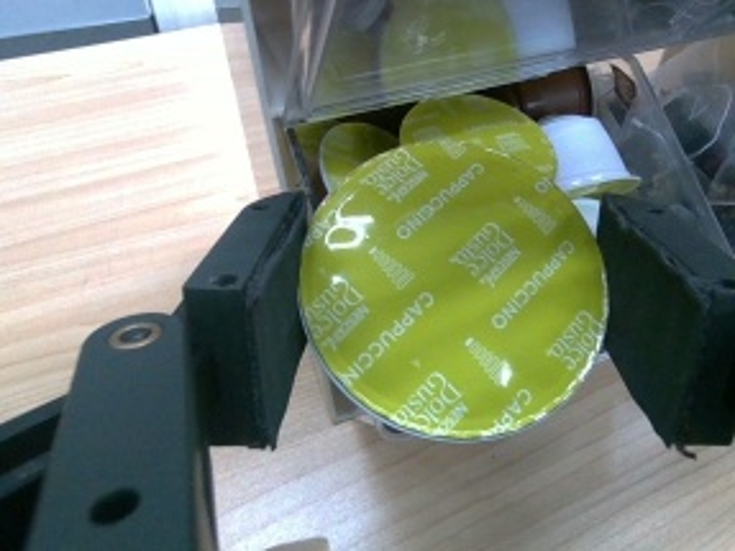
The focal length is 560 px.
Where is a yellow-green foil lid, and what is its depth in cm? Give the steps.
Pixel: (467, 119)
Opposite edges: (410, 111), (552, 144)
Size in the image = √((552 − 410)² + (144 − 111)²) = 146 px
Real size ≈ 4.9 cm
Depth = focal length × real size ÷ size in the image = 560 × 4.9 ÷ 146 = 18.8 cm
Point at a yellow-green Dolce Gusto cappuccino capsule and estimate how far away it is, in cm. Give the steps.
Pixel: (452, 275)
Opposite edges: (300, 290), (605, 290)
Size in the image = 605 − 300 = 305 px
Real size ≈ 4.8 cm
Depth = focal length × real size ÷ size in the image = 560 × 4.8 ÷ 305 = 8.8 cm
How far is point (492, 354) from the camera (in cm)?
8.3
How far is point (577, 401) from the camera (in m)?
0.235
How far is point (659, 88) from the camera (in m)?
0.264
